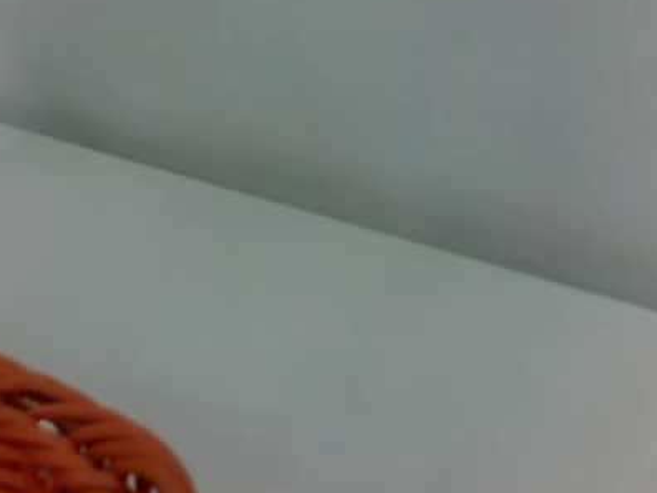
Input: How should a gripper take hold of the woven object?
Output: Grip it gently by its edge so the woven strands aren't crushed or bent.
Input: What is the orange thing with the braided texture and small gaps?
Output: It looks like part of a woven item, probably a basket.
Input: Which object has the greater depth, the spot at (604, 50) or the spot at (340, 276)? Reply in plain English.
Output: The spot at (340, 276), I'd say.
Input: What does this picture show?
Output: A close, slightly blurry view of a plain pale surface meeting a greyish wall along a slanted line, with part of an orange woven object in the bottom left corner.
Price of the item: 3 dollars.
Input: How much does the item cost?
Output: The item costs 3 dollars.
